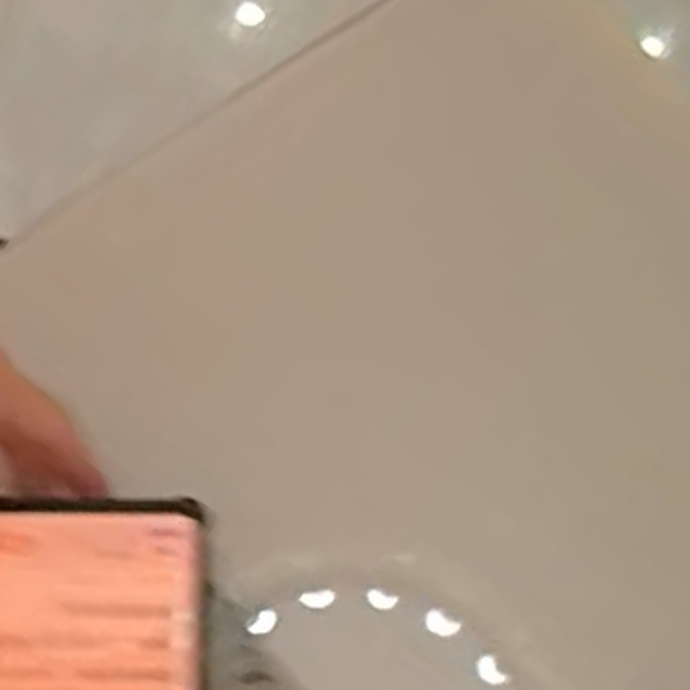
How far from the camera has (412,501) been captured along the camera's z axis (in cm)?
94.6

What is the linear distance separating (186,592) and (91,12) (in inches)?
31.42

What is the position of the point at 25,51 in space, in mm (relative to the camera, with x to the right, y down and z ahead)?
(-284, -259, 1071)

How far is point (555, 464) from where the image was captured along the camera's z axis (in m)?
0.95

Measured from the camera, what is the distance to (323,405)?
99.9 centimetres

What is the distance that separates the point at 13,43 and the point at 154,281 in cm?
26.0

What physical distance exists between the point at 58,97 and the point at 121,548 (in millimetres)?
745

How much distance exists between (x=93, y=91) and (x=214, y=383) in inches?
10.83

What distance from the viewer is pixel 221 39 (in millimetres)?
1072

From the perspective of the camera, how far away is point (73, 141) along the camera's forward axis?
3.406 feet

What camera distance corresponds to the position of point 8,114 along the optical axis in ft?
3.44

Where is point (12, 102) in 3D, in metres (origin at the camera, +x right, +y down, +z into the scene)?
(-0.292, -0.210, 1.054)

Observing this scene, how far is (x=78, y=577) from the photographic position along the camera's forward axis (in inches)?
14.94

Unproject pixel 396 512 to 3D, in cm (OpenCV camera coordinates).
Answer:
(3.9, 13.2, 94.8)

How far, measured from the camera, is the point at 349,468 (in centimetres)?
97.1

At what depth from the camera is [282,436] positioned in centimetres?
99.4
